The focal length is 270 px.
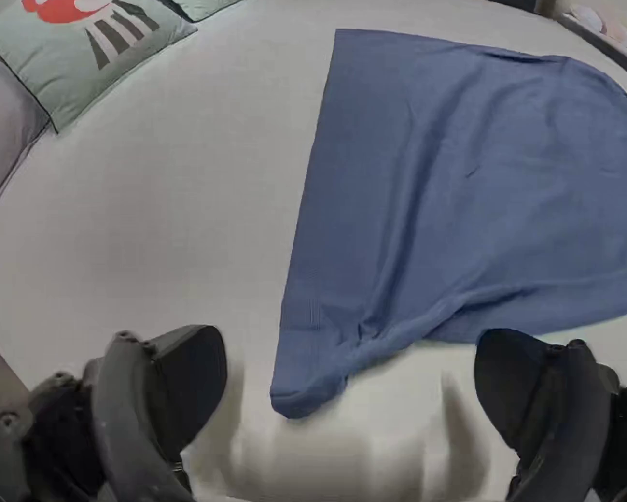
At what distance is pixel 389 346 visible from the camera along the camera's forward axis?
0.449 ft

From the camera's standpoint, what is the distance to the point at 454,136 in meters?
0.204

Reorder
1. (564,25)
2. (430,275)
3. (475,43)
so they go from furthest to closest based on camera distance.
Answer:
(564,25), (475,43), (430,275)

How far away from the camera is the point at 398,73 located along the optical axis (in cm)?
26.7

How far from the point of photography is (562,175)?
169 millimetres

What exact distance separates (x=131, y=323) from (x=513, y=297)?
247mm

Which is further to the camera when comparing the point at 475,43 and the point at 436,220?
the point at 475,43

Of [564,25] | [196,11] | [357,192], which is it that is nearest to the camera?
[357,192]

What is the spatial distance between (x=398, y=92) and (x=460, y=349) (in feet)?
0.822

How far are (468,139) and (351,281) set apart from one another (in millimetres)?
166

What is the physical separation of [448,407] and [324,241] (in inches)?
4.82

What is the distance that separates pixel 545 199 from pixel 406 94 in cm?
17.5

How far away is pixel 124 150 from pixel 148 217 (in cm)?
12.8

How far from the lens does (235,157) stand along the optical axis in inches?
8.61

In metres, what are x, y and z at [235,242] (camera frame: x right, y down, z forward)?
(-0.052, -0.005, 0.180)

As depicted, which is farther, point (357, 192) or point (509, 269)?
point (357, 192)

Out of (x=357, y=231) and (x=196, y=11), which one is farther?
(x=196, y=11)

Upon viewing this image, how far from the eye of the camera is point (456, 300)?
14.0cm

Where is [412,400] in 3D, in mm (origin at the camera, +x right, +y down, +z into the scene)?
(49, 81, 126)

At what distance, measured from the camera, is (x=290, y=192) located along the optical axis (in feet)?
0.636

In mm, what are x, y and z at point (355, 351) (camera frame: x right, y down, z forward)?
(21, 53, 138)

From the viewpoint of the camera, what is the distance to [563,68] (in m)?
0.254

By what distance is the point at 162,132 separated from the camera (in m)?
0.256
